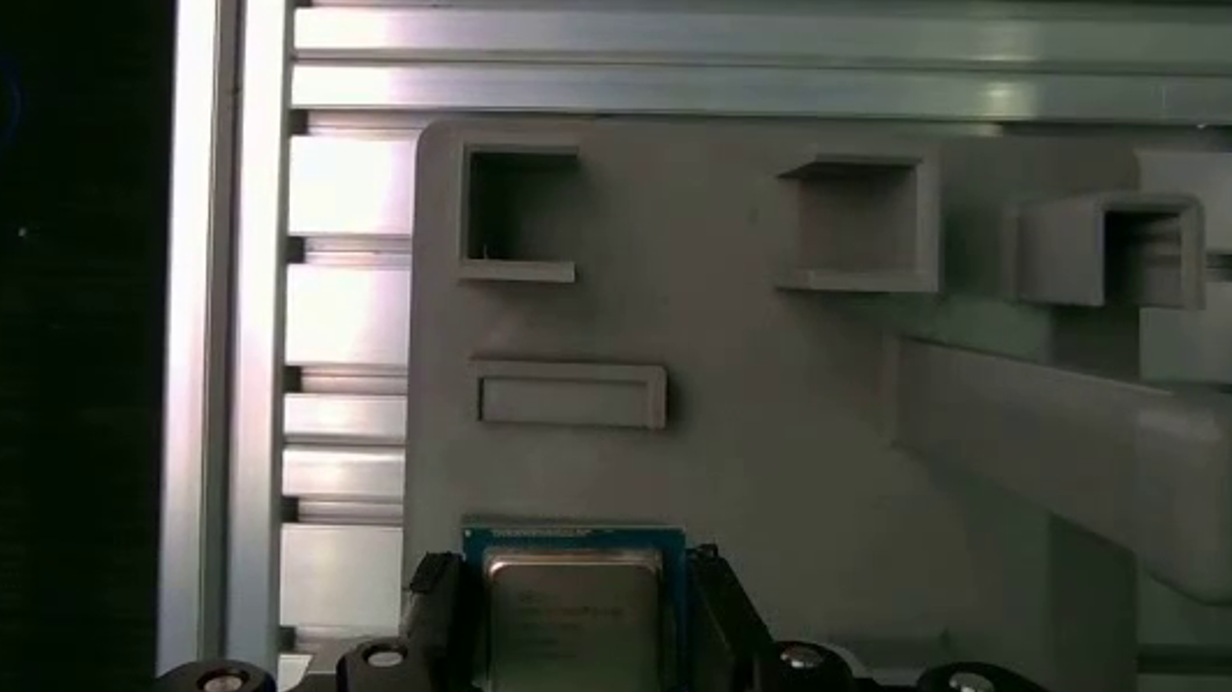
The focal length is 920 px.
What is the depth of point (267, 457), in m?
0.282
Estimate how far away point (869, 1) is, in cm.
28.4
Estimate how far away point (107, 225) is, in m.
1.154
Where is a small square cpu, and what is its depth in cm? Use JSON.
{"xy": [580, 646], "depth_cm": 14.4}
